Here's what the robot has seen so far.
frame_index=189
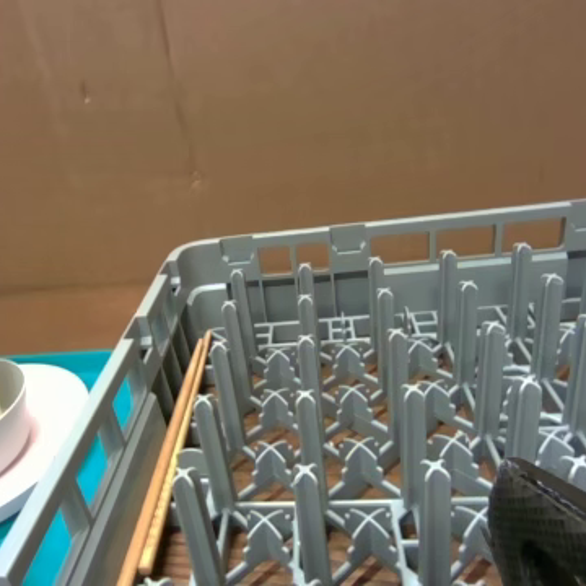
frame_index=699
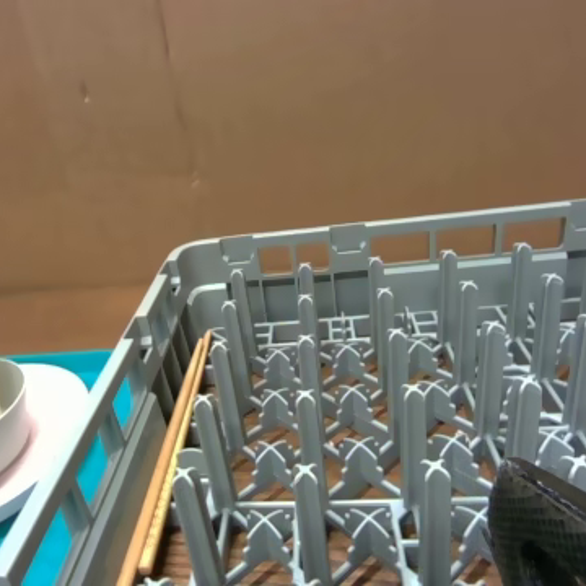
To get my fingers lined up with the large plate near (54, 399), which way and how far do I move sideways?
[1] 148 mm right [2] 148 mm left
2
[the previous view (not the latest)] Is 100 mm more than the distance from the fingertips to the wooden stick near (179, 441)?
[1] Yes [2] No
2
